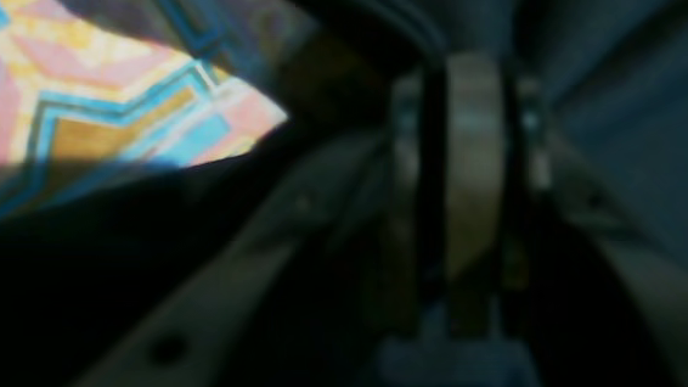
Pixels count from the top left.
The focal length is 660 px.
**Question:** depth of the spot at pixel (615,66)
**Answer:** Roughly 17.4cm.

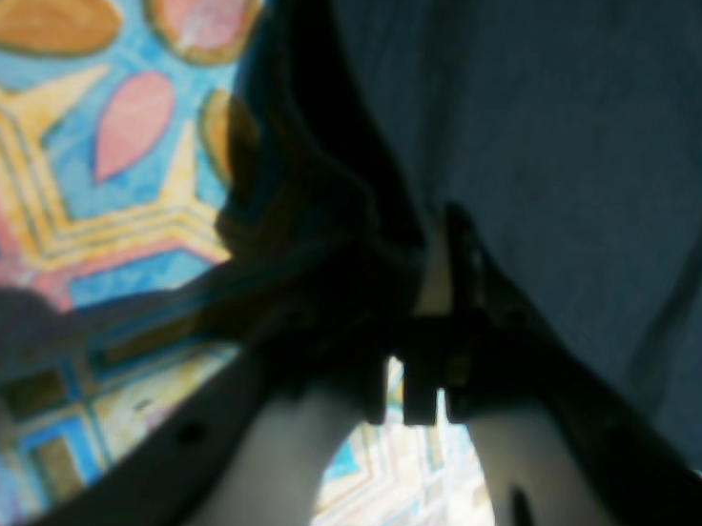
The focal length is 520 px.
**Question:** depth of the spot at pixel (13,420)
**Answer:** Roughly 8.8cm.

